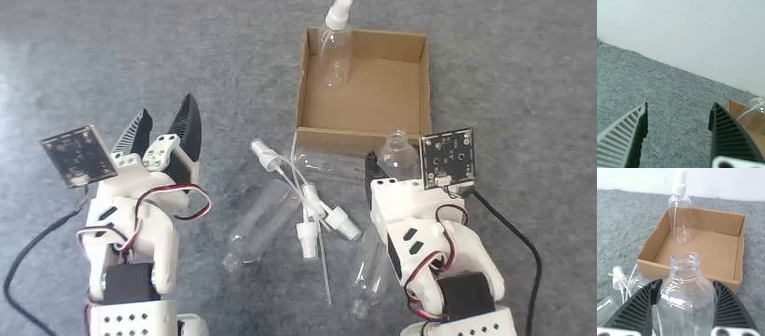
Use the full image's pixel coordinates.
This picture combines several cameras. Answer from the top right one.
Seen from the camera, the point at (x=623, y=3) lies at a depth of 402 mm.
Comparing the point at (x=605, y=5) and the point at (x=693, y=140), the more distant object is the point at (x=605, y=5).
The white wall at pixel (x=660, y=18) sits 416 mm from the camera.
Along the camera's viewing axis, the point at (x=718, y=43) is 444 mm out.
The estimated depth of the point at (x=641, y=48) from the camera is 465 mm.
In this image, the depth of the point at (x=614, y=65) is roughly 402 mm.
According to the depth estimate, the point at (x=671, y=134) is 320 mm from the camera.
